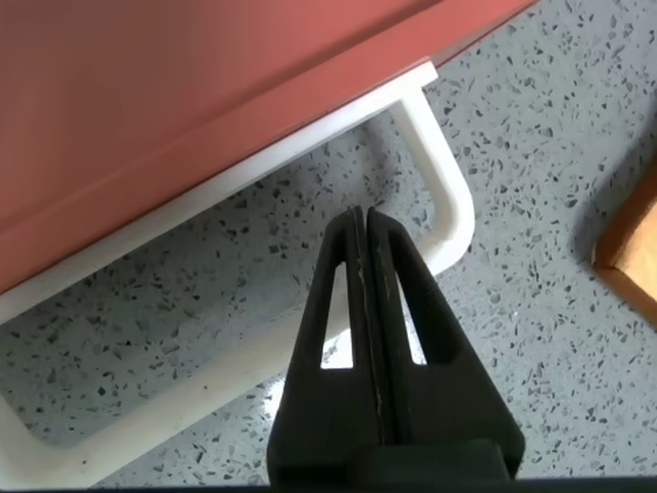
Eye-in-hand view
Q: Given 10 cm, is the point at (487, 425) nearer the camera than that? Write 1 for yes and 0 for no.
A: 1
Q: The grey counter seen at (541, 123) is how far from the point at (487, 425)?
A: 15.1 cm.
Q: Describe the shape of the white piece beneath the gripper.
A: It is a long loop with rounded corners, like a handle.
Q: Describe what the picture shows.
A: A black two-fingered gripper hangs over a speckled grey surface, above a white looped handle-like piece beside a large reddish object, with part of a brown and tan object at the right edge.
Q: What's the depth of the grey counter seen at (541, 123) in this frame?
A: 17.9 cm.
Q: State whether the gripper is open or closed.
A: The gripper is closed, with its fingertips together.
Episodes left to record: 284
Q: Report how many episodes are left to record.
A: There are 284 episodes left to record.
